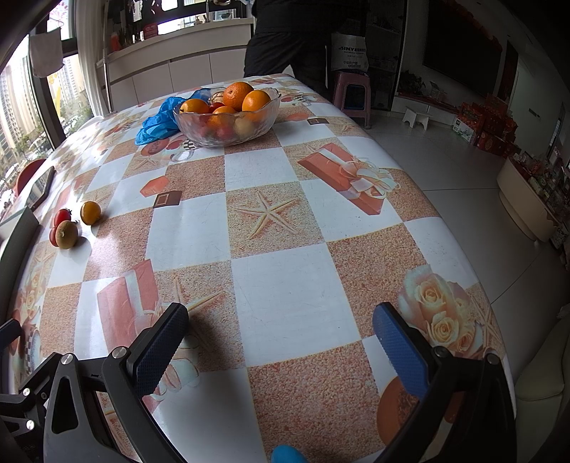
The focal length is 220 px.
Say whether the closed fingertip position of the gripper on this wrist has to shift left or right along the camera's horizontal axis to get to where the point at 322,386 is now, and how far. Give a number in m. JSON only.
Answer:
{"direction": "right", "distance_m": 0.020}

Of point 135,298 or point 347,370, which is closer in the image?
point 347,370

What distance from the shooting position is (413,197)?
0.536 feet

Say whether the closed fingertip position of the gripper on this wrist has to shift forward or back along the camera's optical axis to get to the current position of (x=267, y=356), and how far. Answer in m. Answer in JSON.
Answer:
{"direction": "back", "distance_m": 0.028}

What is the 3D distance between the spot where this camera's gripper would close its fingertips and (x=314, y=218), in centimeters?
6.4

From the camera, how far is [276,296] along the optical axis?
12.1cm

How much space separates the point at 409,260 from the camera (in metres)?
0.13

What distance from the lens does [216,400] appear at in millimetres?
85

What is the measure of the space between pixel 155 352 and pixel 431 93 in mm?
3004

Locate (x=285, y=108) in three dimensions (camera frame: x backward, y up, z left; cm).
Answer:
(-29.0, 20.7, -0.8)

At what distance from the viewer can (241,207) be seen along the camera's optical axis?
163 millimetres

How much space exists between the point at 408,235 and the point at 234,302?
0.13 m

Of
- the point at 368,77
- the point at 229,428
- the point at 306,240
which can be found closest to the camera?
the point at 229,428

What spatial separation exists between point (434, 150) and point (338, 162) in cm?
190.7

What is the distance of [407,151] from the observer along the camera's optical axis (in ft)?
4.40

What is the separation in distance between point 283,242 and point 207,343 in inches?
3.06

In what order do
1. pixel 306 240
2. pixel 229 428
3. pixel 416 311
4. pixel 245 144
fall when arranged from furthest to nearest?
1. pixel 245 144
2. pixel 306 240
3. pixel 416 311
4. pixel 229 428

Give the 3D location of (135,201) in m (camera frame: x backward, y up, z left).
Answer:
(-0.172, 0.040, 0.137)

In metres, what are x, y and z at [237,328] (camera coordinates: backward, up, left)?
(-0.109, -0.046, 0.022)

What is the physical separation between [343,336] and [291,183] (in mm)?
126

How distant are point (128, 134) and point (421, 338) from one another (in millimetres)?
464

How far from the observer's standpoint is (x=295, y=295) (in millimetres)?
121

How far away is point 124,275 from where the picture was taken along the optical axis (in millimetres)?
125

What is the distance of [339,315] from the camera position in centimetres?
11.3

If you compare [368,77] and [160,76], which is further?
[368,77]

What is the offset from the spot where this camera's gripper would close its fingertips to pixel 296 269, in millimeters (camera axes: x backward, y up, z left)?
(-2, 21, -9)

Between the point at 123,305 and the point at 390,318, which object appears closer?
the point at 390,318
